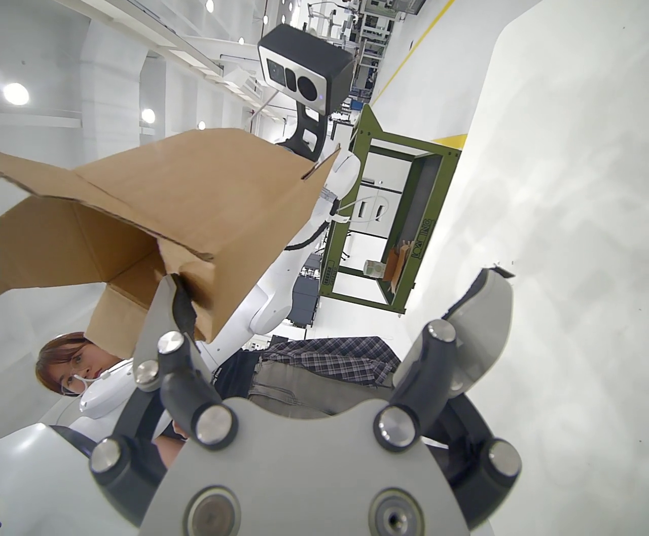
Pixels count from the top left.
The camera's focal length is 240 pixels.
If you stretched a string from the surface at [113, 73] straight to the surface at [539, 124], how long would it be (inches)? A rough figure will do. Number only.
205

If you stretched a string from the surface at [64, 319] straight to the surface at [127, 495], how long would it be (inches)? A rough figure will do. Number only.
201

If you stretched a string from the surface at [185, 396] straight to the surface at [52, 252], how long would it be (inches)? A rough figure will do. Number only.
5

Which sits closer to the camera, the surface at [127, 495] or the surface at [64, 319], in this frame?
surface at [127, 495]

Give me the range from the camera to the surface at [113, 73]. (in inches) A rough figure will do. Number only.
132

